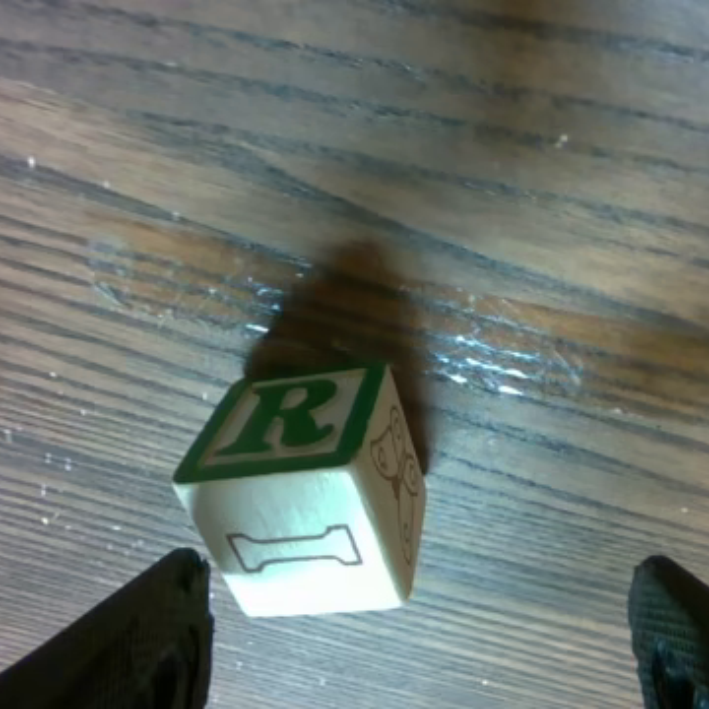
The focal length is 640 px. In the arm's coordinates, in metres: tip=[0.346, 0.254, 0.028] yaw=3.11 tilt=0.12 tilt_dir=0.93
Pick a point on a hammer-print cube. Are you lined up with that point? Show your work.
Hammer-print cube: pixel (298, 479)
Spot straight below the gripper: (448, 449)
Offset right in the image ≈ -0.020 m
Offset up in the image ≈ 0.016 m (measured parallel to the ground, though from here the point appears below the landing spot)
Image right, in the arm's axes = (cos(yaw), sin(yaw)) = (cos(3.11), sin(3.11)) = (-1.000, 0.032)
Image up, in the arm's axes = (-sin(yaw), cos(yaw)) = (-0.032, -1.000)
Move = offset right · image right + offset up · image up = -0.020 · (-1.000, 0.032) + 0.016 · (-0.032, -1.000) = (0.019, -0.017) m
Target = tip + move = (0.346, 0.254) + (0.019, -0.017) = (0.365, 0.237) m
Distance to move = √(0.019² + (-0.017)²) = 0.025 m
Lined up (within 0.02 m)? 0.025 ≥ 0.02, so no
